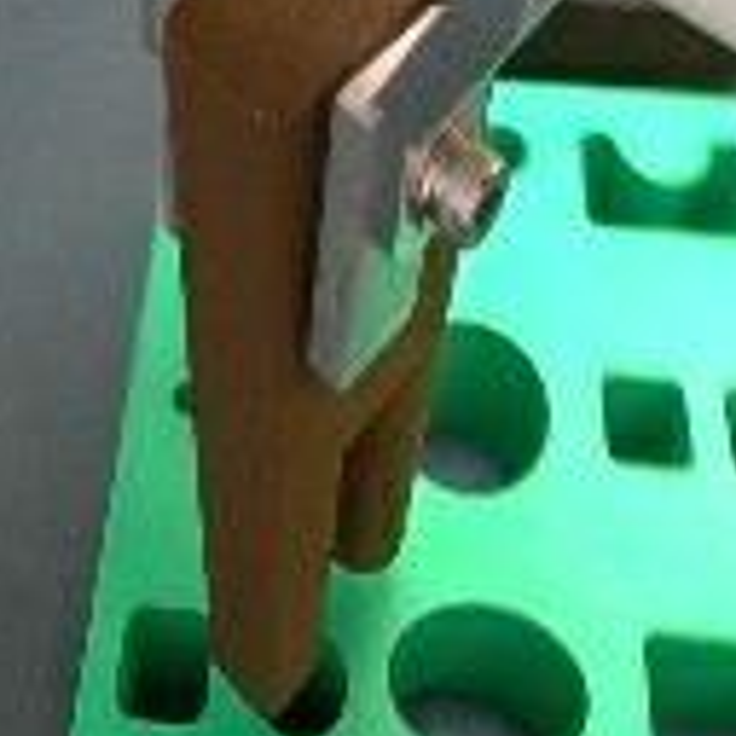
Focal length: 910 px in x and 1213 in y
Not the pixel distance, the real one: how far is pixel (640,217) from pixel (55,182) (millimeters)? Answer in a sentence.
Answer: The distance separating pixel (640,217) and pixel (55,182) is roughly 249 millimeters.
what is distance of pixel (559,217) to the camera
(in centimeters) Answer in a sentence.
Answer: Seen from the camera, pixel (559,217) lies at a depth of 34.5 centimeters.
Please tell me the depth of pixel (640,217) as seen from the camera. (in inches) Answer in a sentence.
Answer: Measured from the camera, pixel (640,217) is 14.6 inches away.
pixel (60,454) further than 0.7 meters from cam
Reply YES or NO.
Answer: NO
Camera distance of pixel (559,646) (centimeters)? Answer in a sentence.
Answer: Pixel (559,646) has a depth from the camera of 27.2 centimeters.
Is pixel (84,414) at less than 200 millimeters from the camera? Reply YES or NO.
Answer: NO
